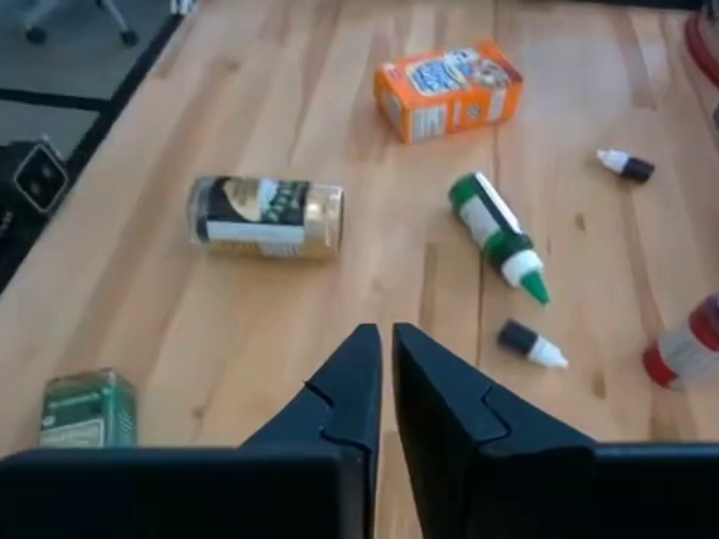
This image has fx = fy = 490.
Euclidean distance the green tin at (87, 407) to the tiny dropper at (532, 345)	28 cm
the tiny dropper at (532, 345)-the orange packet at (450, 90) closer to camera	The tiny dropper
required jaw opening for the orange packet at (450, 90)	8 cm
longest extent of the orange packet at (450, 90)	13 cm
